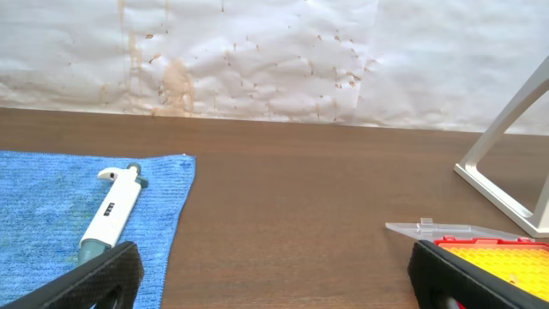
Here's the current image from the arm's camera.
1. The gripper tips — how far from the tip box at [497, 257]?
Around 10.8 in
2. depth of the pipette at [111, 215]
Around 11.3 in
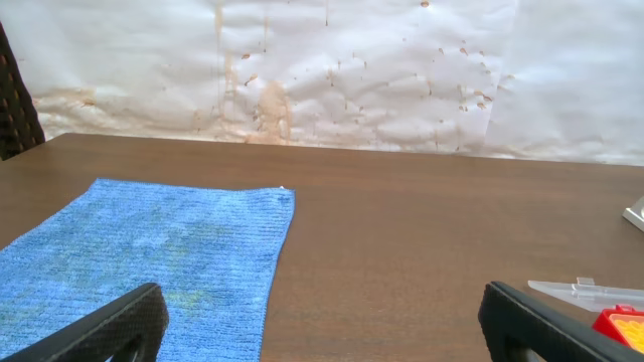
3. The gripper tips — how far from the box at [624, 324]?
Around 11.0 in
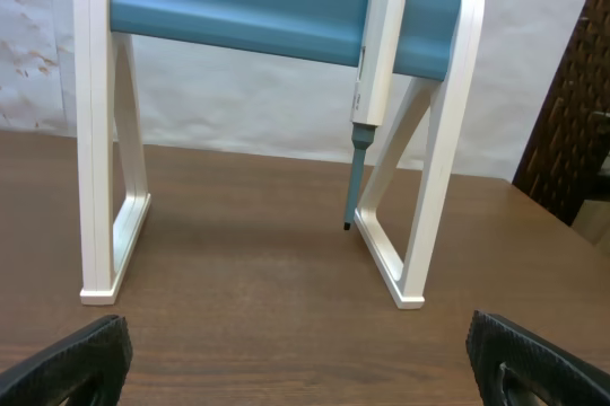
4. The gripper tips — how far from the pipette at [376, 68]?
Around 8.6 in
